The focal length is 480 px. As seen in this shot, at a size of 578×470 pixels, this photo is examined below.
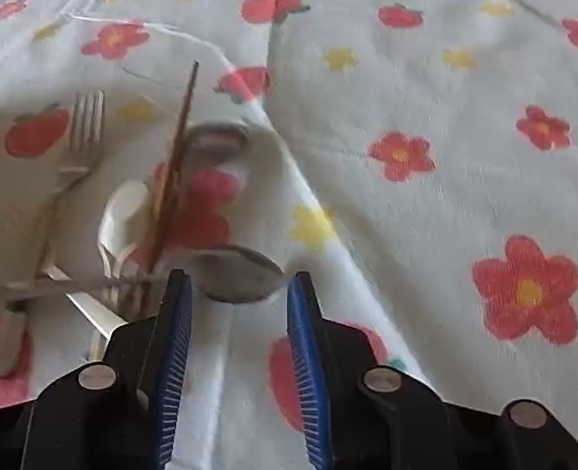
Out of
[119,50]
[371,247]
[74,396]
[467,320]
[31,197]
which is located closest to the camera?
[74,396]

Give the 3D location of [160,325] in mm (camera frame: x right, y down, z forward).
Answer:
(-26, 19, 98)

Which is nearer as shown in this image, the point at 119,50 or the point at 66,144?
the point at 66,144

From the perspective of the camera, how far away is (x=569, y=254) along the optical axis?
0.207m

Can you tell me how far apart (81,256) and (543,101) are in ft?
0.929

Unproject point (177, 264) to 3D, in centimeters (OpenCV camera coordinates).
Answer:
(-5.1, 1.4, 22.0)

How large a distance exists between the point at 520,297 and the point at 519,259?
0.020m

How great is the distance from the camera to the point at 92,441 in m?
0.066

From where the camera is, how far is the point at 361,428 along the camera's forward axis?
7.8 centimetres

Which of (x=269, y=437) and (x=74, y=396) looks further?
(x=269, y=437)

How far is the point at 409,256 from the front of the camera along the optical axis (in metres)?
0.216

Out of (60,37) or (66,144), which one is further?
(60,37)

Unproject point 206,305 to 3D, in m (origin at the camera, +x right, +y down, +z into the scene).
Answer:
(-0.036, 0.031, 0.208)

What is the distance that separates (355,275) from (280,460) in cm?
8.6

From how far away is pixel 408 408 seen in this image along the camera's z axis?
7.8 cm

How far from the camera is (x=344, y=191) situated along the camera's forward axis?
239mm

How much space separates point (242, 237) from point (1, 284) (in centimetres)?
12.8

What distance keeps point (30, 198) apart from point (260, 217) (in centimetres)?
13.5

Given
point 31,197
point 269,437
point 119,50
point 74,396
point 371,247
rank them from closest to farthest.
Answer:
point 74,396
point 269,437
point 371,247
point 31,197
point 119,50

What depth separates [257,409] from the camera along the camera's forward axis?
0.595 ft

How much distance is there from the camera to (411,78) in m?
0.284

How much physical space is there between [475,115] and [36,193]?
260 mm

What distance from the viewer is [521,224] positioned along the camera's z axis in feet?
0.720
